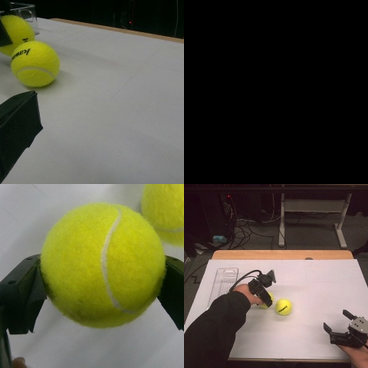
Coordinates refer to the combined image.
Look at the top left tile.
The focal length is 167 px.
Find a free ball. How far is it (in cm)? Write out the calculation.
Pixel: (36, 63)
Edge pixels: (11, 63), (59, 63)
Size in the image = 59 - 11 = 48 px
True size ≈ 6.2 cm
Depth = focal length × true size / size in the image = 167 × 6.2 / 48 = 21.6 cm
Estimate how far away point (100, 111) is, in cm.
21.0
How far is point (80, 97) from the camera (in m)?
0.232
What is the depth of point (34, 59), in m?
0.214
